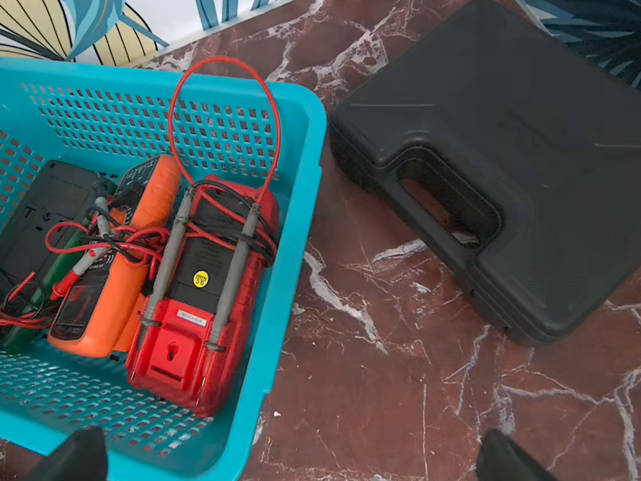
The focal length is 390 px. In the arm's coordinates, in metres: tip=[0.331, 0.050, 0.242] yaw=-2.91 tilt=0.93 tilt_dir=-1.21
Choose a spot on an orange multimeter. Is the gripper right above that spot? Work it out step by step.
Orange multimeter: at (97, 316)
Going straight down, the gripper lands at: (335, 437)
Offset right in the image ≈ -0.167 m
Offset up in the image ≈ 0.073 m
Image right, in the arm's axes = (cos(yaw), sin(yaw)) = (cos(-2.91), sin(-2.91)) = (-0.973, -0.230)
Image up, in the arm's axes = (-sin(yaw), cos(yaw)) = (0.230, -0.973)
Move = offset right × image right + offset up × image up = -0.167 × (-0.973, -0.230) + 0.073 × (0.230, -0.973) = (0.179, -0.033) m
Goal = tip + move = (0.331, 0.050) + (0.179, -0.033) = (0.510, 0.017) m
Distance to move = √(0.179² + (-0.033)²) = 0.182 m
Lined up (within 0.02 m)? 0.182 ≥ 0.02, so no
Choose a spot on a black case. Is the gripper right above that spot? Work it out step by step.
Black case: at (565, 169)
Going straight down, the gripper lands at: (335, 437)
Offset right in the image ≈ 0.178 m
Offset up in the image ≈ 0.163 m
Image right, in the arm's axes = (cos(yaw), sin(yaw)) = (cos(-2.91), sin(-2.91)) = (-0.973, -0.230)
Image up, in the arm's axes = (-sin(yaw), cos(yaw)) = (0.230, -0.973)
Move = offset right × image right + offset up × image up = 0.178 × (-0.973, -0.230) + 0.163 × (0.230, -0.973) = (-0.136, -0.200) m
Goal = tip + move = (0.331, 0.050) + (-0.136, -0.200) = (0.195, -0.150) m
Distance to move = √((-0.136)² + (-0.200)²) = 0.242 m
Lined up (within 0.02 m)? 0.242 ≥ 0.02, so no
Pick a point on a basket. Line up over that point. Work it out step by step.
Basket: at (24, 114)
Going straight down, the gripper lands at: (335, 437)
Offset right in the image ≈ -0.298 m
Offset up in the image ≈ 0.273 m
Image right, in the arm's axes = (cos(yaw), sin(yaw)) = (cos(-2.91), sin(-2.91)) = (-0.973, -0.230)
Image up, in the arm's axes = (-sin(yaw), cos(yaw)) = (0.230, -0.973)
Move = offset right × image right + offset up × image up = -0.298 × (-0.973, -0.230) + 0.273 × (0.230, -0.973) = (0.353, -0.197) m
Goal = tip + move = (0.331, 0.050) + (0.353, -0.197) = (0.684, -0.147) m
Distance to move = √(0.353² + (-0.197)²) = 0.404 m
Already lined up (within 0.02 m)? 0.404 ≥ 0.02, so no
